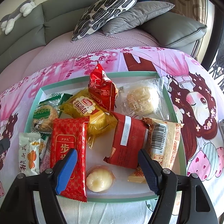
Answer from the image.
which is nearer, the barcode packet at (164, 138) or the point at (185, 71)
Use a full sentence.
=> In the depth comparison of the barcode packet at (164, 138) and the point at (185, 71), the closer one is the barcode packet at (164, 138).
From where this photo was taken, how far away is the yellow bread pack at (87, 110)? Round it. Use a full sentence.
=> The z-distance from the camera to the yellow bread pack at (87, 110) is 15 centimeters.
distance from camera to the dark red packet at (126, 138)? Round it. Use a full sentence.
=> From the viewpoint of this photo, the dark red packet at (126, 138) is 13 centimeters away.
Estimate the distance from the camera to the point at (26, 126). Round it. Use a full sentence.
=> Relative to the camera, the point at (26, 126) sits at a depth of 17 centimeters.
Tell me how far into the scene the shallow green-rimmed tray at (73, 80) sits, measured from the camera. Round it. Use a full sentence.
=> The shallow green-rimmed tray at (73, 80) has a depth from the camera of 23 centimeters.
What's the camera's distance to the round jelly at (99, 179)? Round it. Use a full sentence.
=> The camera is separated from the round jelly at (99, 179) by 11 centimeters.
